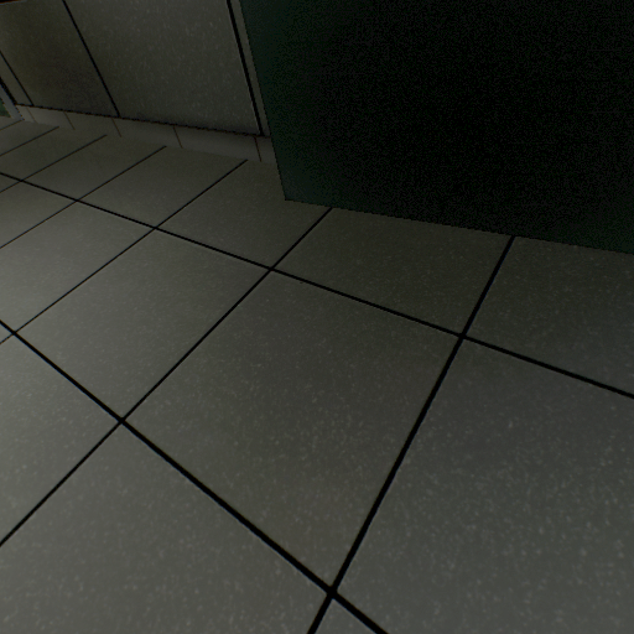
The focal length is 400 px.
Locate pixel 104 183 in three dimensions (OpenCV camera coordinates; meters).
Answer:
(-0.88, -0.56, 1.56)

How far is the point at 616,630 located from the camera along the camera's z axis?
1.69 feet

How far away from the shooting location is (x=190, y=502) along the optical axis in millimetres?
676

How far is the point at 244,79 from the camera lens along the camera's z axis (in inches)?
50.1

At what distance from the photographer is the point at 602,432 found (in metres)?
0.66

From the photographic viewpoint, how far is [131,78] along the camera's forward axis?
1576mm

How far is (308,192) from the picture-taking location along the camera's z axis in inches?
44.9

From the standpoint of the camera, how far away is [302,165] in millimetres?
1079

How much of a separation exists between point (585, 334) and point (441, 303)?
0.87 feet

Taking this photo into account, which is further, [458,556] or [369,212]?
[369,212]

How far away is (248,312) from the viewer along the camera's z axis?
3.12ft

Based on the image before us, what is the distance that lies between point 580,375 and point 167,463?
751 millimetres

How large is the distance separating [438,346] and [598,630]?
44cm

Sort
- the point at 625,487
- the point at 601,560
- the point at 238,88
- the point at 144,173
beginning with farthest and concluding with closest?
1. the point at 144,173
2. the point at 238,88
3. the point at 625,487
4. the point at 601,560

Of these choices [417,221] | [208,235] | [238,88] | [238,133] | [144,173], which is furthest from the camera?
[144,173]

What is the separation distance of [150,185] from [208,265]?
2.12 ft

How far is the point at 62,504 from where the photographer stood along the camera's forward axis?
702 millimetres

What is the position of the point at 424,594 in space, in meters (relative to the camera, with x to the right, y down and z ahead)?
(0.14, 0.36, 0.56)

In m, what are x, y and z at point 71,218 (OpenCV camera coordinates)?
(-0.92, -0.37, 1.41)

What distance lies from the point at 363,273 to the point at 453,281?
0.69 feet

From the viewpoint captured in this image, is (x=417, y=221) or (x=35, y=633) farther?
(x=417, y=221)

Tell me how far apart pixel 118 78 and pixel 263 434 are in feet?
5.65

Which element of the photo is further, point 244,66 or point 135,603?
point 244,66
